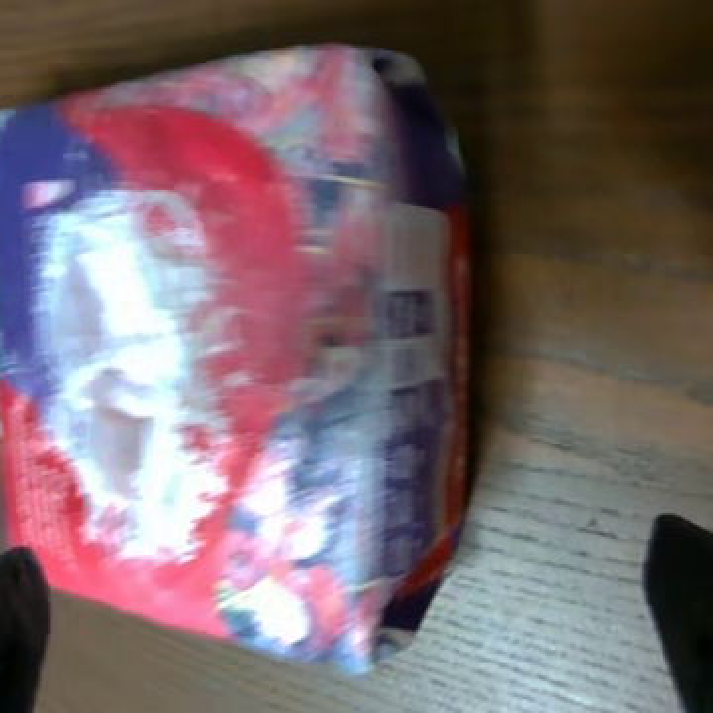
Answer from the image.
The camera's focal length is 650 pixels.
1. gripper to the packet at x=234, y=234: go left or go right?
left
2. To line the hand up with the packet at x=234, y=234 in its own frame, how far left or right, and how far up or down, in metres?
0.018 left; 0.040 up
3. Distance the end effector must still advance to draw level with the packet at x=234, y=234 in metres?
0.053
